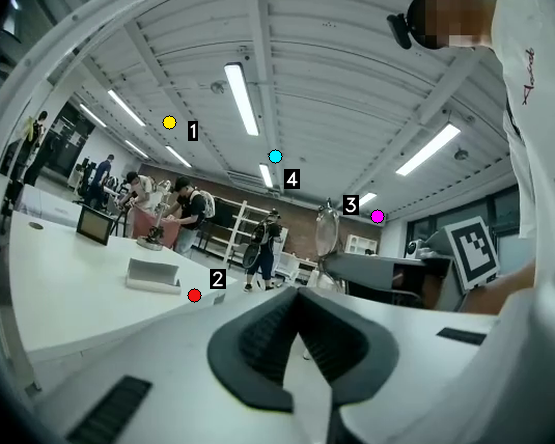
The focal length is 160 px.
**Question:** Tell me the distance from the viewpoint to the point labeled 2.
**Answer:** 0.48 meters.

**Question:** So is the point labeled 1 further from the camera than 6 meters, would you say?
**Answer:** No.

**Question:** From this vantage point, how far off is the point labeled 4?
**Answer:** 3.08 meters.

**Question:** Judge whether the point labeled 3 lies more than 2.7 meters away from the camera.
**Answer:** Yes.

